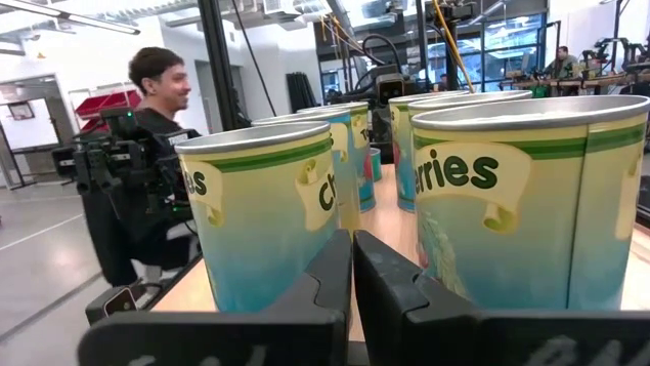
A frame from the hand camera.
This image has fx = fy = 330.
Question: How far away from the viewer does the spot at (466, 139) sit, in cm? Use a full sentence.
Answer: The camera sees the spot at (466, 139) at a depth of 10.0 centimetres.

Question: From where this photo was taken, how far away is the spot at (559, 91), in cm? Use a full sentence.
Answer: Relative to the camera, the spot at (559, 91) sits at a depth of 432.8 centimetres.

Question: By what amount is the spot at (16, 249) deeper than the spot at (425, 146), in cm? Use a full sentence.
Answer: The distance from the camera to the spot at (16, 249) exceeds that to the spot at (425, 146) by 308.8 centimetres.

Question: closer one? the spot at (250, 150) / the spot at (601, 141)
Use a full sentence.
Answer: Comparing the spot at (250, 150) and the spot at (601, 141), the smaller distance from the camera belongs to the spot at (601, 141).

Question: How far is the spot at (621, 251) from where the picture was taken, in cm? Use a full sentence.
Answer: The distance between the lens and the spot at (621, 251) is 10.3 centimetres.

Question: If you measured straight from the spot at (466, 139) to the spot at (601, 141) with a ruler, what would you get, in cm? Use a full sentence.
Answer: distance from the spot at (466, 139) to the spot at (601, 141) is roughly 3.5 centimetres

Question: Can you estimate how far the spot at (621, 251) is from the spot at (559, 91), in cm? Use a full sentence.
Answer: The real-world distance between the spot at (559, 91) and the spot at (621, 251) is approximately 530.1 centimetres.

